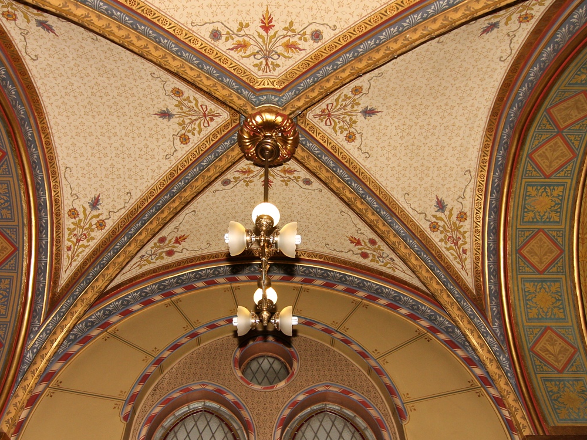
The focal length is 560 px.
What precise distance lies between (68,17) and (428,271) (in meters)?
4.94

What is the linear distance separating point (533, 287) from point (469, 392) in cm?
146

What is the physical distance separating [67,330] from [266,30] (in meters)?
4.16

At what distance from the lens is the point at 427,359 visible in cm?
709

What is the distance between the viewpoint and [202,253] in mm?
7994

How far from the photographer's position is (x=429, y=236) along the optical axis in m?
7.09

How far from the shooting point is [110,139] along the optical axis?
651 cm

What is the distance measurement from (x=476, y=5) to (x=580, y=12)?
110 centimetres

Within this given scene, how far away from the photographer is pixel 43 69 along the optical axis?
579cm

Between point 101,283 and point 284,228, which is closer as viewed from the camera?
point 284,228

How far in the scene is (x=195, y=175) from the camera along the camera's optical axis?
270 inches

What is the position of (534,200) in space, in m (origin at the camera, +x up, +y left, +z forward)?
(0.22, -2.78, 6.60)

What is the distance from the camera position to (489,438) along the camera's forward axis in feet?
20.2

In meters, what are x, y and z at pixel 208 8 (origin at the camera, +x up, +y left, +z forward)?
(2.02, 0.82, 5.37)

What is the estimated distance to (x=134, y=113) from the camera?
6343 mm

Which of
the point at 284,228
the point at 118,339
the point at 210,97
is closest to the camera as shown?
the point at 284,228

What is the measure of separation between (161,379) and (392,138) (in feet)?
13.5

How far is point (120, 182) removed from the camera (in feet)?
22.3

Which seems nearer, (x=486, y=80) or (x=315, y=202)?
(x=486, y=80)

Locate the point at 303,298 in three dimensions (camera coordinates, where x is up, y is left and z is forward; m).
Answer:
(-1.12, -0.14, 7.92)

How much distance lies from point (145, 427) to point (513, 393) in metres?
4.17

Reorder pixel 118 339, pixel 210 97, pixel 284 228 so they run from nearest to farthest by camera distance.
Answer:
1. pixel 284 228
2. pixel 210 97
3. pixel 118 339
